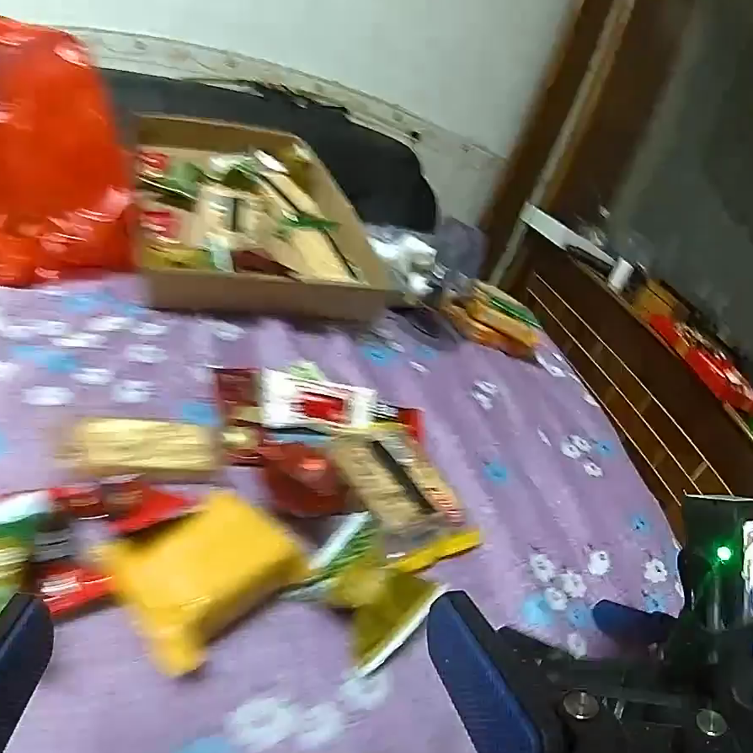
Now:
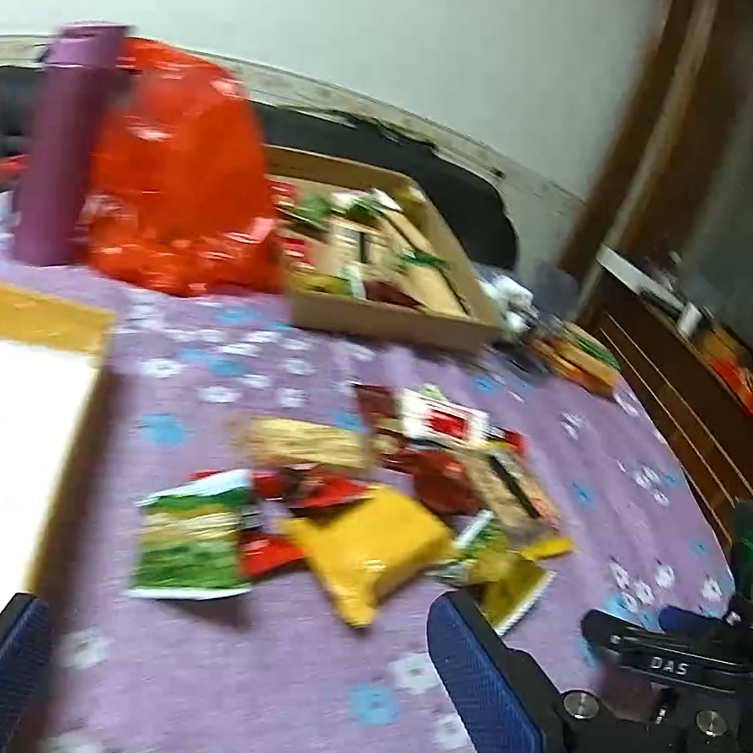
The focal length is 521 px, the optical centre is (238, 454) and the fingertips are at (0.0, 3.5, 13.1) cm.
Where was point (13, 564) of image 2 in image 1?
out of view
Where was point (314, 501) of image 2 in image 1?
[130, 521]
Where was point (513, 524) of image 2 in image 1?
[398, 523]
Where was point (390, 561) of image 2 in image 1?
[220, 591]
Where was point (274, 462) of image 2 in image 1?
[95, 474]
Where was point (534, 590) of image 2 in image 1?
[418, 610]
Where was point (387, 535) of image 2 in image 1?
[220, 557]
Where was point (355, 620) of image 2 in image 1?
[175, 667]
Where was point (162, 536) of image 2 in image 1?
out of view
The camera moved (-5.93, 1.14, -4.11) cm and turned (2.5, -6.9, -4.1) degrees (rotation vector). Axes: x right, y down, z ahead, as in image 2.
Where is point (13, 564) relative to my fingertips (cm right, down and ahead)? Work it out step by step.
In image 1: out of view, so can't triangulate
Depth by eye ≈ 20.4 cm
Right of the camera ≈ -9.6 cm
Down from the camera ≈ 4.7 cm
Offset = (right, down, depth) - fingertips = (-9.6, 4.7, 20.4) - (0.0, 3.5, 13.1) = (-9.6, 1.2, 7.3) cm
Would closing now pinch that exact spot? no
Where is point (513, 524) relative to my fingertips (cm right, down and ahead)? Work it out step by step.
In image 1: (398, 523)
Lens distortion: too large to triangulate
Depth by eye ≈ 28.8 cm
Right of the camera ≈ 17.0 cm
Down from the camera ≈ 4.3 cm
Offset = (right, down, depth) - fingertips = (17.0, 4.3, 28.8) - (0.0, 3.5, 13.1) = (17.0, 0.8, 15.7) cm
Would closing now pinch that exact spot? no
